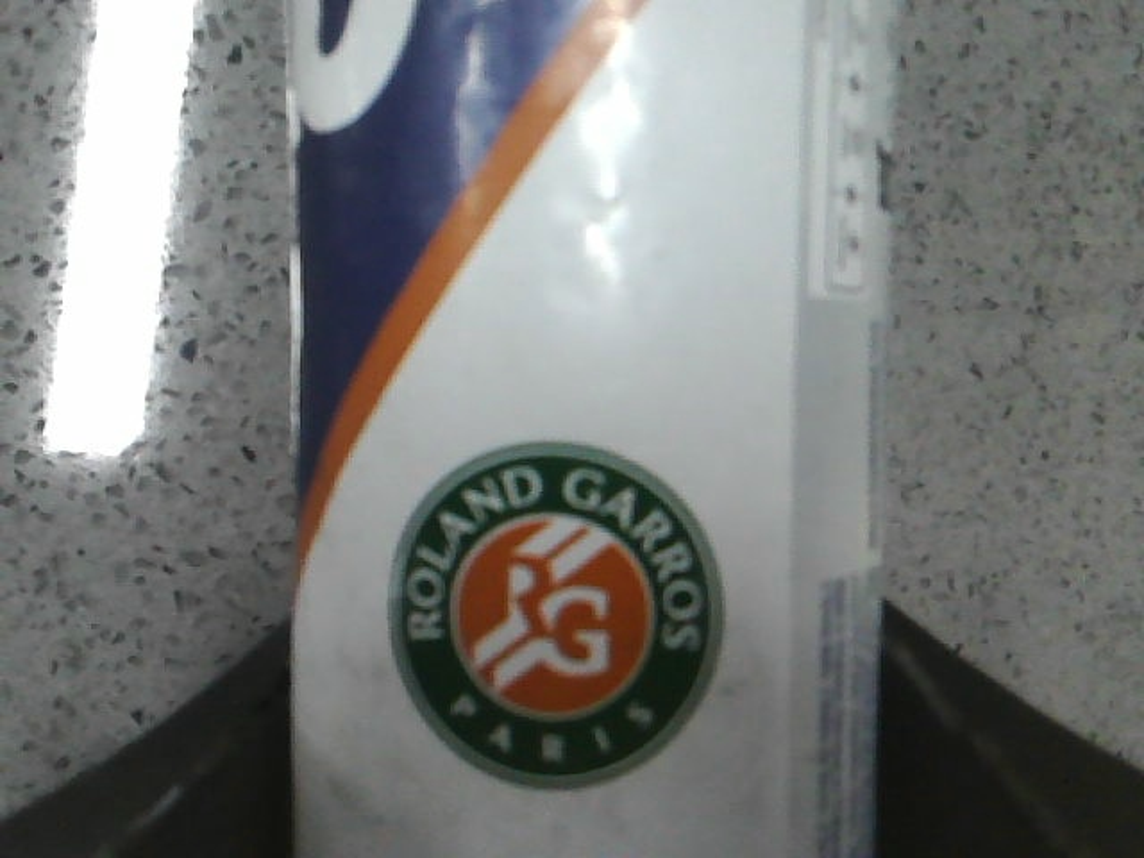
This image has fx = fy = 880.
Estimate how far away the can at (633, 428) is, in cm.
7.7
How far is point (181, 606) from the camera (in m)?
0.139
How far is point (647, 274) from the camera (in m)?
0.070
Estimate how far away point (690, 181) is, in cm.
6.9
